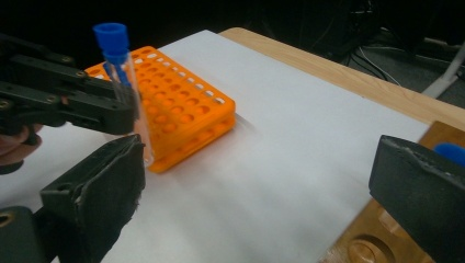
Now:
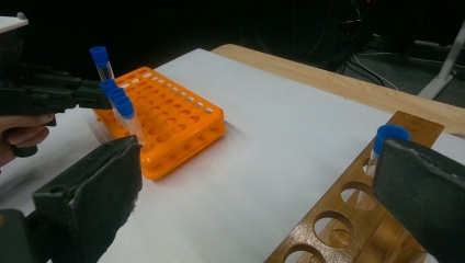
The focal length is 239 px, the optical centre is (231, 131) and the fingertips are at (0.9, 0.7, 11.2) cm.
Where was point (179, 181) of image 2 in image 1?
[184, 176]
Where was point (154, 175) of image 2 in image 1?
[158, 168]
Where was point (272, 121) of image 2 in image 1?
[285, 116]
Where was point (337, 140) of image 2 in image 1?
[354, 143]
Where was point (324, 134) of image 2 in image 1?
[340, 134]
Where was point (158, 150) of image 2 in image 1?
[164, 142]
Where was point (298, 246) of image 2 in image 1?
out of view
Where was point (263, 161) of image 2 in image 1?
[275, 160]
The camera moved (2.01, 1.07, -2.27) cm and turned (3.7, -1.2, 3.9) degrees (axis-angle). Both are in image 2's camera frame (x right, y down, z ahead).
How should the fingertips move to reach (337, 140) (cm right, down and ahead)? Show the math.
Match in image 1: (354, 143)
Lens distortion: small
Without the rotation = (354, 143) rotated by (-3.7, 1.2, -3.9) degrees = (362, 150)
Parallax in x = 362 − 337 = 25 px
Pixels from centre = 362 − 231 = 131 px
Depth = (focal length × move right − pixels from centre × move ahead) ÷ parallax = (239 × 2.01 − 131 × (-2.27)) ÷ 25 = (480.39 − (-297.37)) ÷ 25 = 777.76 ÷ 25 = 31.1 cm
Right of the camera = (x − centre x) × depth ÷ focal length = (337 − 231) × 31.1 ÷ 239 = 13.8 cm
Down from the camera = (y − centre y) × depth ÷ focal length = (140 − 131) × 31.1 ÷ 239 = 1.2 cm
Offset = (right, down, depth) − fingertips = (13.8, 1.2, 31.1) − (0.9, 0.7, 11.2) = (12.9, 0.5, 19.9) cm
Between the fingers? no
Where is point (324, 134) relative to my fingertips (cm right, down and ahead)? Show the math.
Match in image 1: (340, 134)
Lens distortion: small
Without the rotation = (340, 134) rotated by (-3.7, 1.2, -3.9) degrees = (347, 142)
Parallax in x = 347 − 324 = 23 px
Pixels from centre = 347 − 231 = 116 px
Depth = (focal length × move right − pixels from centre × move ahead) ÷ parallax = (239 × 2.01 − 116 × (-2.27)) ÷ 23 = (480.39 − (-263.32)) ÷ 23 = 743.71 ÷ 23 = 32.3 cm
Right of the camera = (x − centre x) × depth ÷ focal length = (324 − 231) × 32.3 ÷ 239 = 12.6 cm
Down from the camera = (y − centre y) × depth ÷ focal length = (134 − 131) × 32.3 ÷ 239 = 0.4 cm
Offset = (right, down, depth) − fingertips = (12.6, 0.4, 32.3) − (0.9, 0.7, 11.2) = (11.7, -0.3, 21.1) cm
Between the fingers? no
